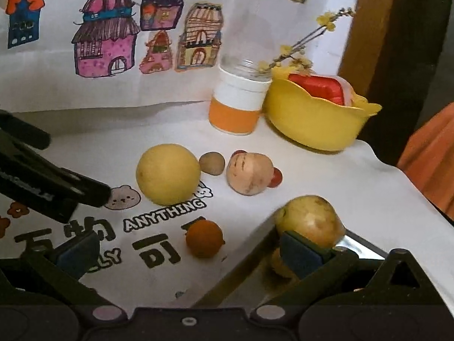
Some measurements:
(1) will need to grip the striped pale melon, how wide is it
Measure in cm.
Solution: ~5.0 centimetres
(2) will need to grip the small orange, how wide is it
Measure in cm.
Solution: ~3.1 centimetres
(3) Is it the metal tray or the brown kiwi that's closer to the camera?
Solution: The metal tray
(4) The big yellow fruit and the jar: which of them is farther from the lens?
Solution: The jar
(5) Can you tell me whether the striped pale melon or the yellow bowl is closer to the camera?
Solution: The striped pale melon
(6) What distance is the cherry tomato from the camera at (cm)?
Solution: ~31.7 centimetres
